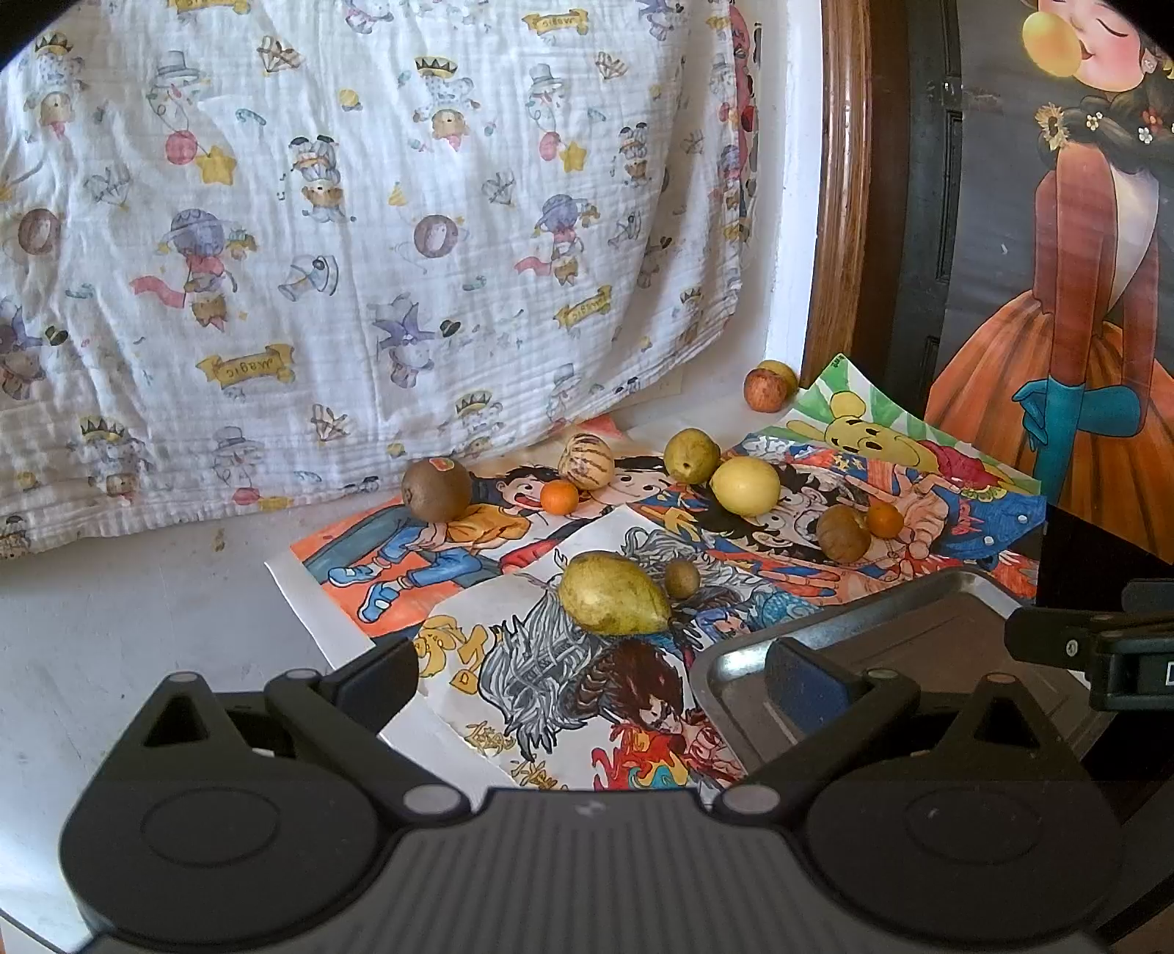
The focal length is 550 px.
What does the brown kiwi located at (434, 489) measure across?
about 6.0 centimetres
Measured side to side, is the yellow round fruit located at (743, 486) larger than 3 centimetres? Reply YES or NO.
YES
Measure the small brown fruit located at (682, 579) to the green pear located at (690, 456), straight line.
about 16.8 centimetres
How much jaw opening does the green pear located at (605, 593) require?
about 6.6 centimetres
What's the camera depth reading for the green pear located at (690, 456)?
about 51.2 centimetres
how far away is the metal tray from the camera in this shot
about 34.6 centimetres
